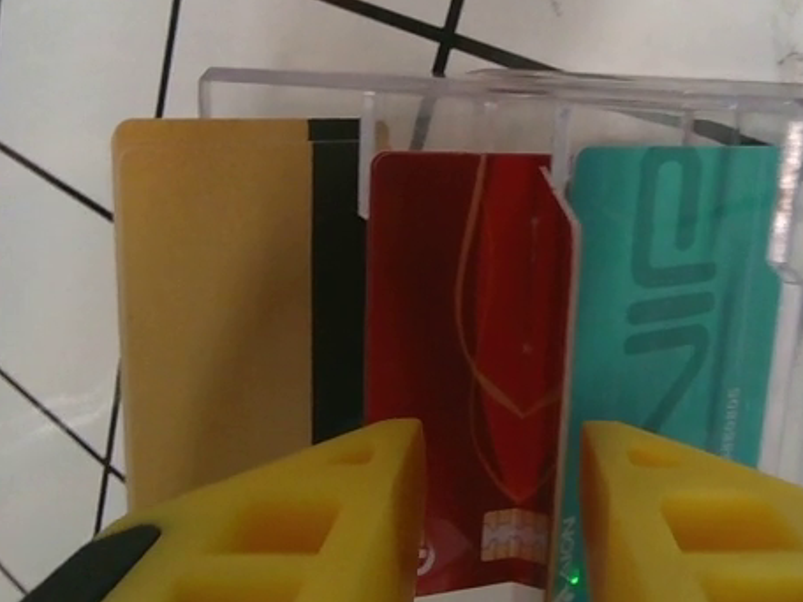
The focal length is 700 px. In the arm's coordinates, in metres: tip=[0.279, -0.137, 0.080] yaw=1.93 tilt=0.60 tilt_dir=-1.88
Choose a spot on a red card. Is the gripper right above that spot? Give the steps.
Red card: at (472, 238)
Spot straight below the gripper: (568, 395)
Offset right in the picture: about -0.016 m
Offset up in the picture: about 0.025 m
Picture right, in the arm's axes = (cos(yaw), sin(yaw)) = (cos(1.93), sin(1.93)) = (-0.352, 0.936)
Picture up, in the arm's axes = (-sin(yaw), cos(yaw)) = (-0.936, -0.352)
Move = offset right * picture right + offset up * picture up = -0.016 * (-0.352, 0.936) + 0.025 * (-0.936, -0.352) = (-0.018, -0.024) m
Goal = tip + move = (0.279, -0.137) + (-0.018, -0.024) = (0.261, -0.161) m
Length of the move = sqrt((-0.018)^2 + (-0.024)^2) = 0.030 m
Lined up (within 0.02 m)? 0.030 >= 0.02, so no
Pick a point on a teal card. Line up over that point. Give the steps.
Teal card: at (677, 291)
Spot straight below the gripper: (568, 395)
Offset right in the picture: about 0.015 m
Offset up in the picture: about 0.017 m
Picture right, in the arm's axes = (cos(yaw), sin(yaw)) = (cos(1.93), sin(1.93)) = (-0.352, 0.936)
Picture up, in the arm's axes = (-sin(yaw), cos(yaw)) = (-0.936, -0.352)
Move = offset right * picture right + offset up * picture up = 0.015 * (-0.352, 0.936) + 0.017 * (-0.936, -0.352) = (-0.021, 0.008) m
Goal = tip + move = (0.279, -0.137) + (-0.021, 0.008) = (0.258, -0.129) m
Length of the move = sqrt((-0.021)^2 + 0.008^2) = 0.022 m
Lined up to begin with (within 0.02 m)? 0.022 >= 0.02, so no
